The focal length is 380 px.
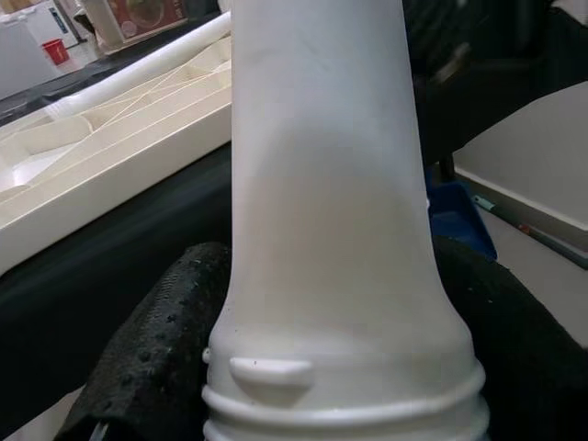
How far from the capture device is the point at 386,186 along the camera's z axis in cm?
6.0

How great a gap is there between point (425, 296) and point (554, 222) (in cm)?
111.1

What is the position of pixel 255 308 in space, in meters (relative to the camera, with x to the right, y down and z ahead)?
(-0.007, 0.014, 0.061)

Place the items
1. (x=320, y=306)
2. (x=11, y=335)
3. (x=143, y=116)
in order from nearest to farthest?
(x=320, y=306), (x=11, y=335), (x=143, y=116)

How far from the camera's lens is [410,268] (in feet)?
0.200

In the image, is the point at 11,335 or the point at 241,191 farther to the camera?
the point at 11,335

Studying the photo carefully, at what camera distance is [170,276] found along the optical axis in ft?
0.234

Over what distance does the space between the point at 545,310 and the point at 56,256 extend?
0.331 metres

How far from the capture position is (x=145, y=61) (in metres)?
0.532

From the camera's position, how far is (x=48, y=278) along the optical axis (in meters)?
0.282

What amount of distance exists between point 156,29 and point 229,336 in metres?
1.086

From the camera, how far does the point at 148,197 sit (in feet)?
1.102

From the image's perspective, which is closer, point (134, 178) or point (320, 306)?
point (320, 306)

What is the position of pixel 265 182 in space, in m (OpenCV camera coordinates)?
(-0.005, -0.006, 0.062)

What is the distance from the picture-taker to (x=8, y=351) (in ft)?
0.933

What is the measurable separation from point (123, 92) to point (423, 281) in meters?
0.558

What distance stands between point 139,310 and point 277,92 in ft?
0.146

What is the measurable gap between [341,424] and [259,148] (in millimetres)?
44

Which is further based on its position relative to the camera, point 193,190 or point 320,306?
point 193,190

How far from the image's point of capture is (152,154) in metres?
0.334

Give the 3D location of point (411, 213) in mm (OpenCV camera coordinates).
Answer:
(19, -1, 63)

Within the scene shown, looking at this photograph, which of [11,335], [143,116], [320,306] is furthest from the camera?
[143,116]

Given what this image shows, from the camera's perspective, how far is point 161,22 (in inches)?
37.40
